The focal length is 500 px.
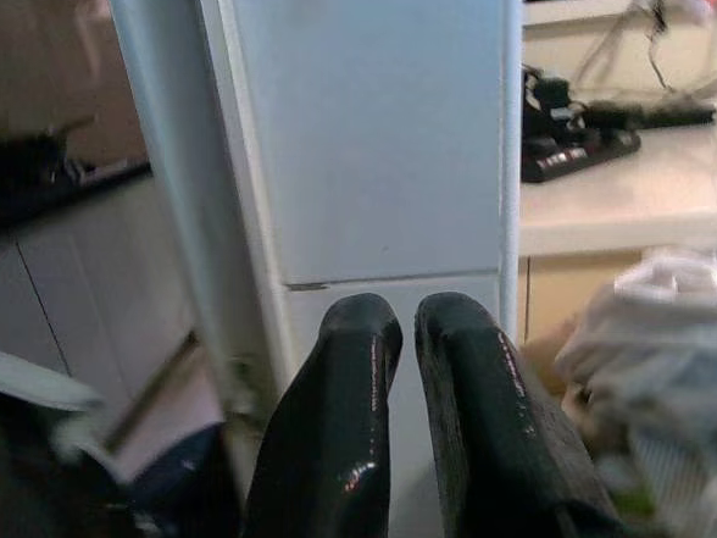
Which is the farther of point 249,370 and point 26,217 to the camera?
point 26,217

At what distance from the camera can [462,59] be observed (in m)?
0.22

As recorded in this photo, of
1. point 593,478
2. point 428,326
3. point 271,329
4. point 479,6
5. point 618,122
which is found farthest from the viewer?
point 618,122

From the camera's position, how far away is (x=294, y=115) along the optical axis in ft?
0.76

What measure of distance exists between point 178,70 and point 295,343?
6.03 inches

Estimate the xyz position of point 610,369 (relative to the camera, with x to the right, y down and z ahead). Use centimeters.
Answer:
(13.9, 5.5, 27.1)

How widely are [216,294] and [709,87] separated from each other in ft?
3.42

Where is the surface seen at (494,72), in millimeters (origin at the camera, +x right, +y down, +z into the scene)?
(62, -90, 224)

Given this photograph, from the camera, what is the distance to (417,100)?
230mm

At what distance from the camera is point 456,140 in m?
0.24

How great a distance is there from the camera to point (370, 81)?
0.23 meters

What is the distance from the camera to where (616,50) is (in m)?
0.93

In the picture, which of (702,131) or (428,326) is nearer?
(428,326)

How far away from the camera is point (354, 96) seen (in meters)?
0.23

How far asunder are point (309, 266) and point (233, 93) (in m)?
0.09

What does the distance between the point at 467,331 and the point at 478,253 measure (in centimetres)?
19.4

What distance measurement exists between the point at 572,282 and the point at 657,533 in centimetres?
36.5

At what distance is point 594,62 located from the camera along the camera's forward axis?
0.94 meters

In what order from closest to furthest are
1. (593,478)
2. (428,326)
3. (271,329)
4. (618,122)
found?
(593,478) → (428,326) → (271,329) → (618,122)

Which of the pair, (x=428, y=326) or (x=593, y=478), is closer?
(x=593, y=478)

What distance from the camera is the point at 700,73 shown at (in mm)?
911

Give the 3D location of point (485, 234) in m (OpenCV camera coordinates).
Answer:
(0.067, -0.018, 0.258)
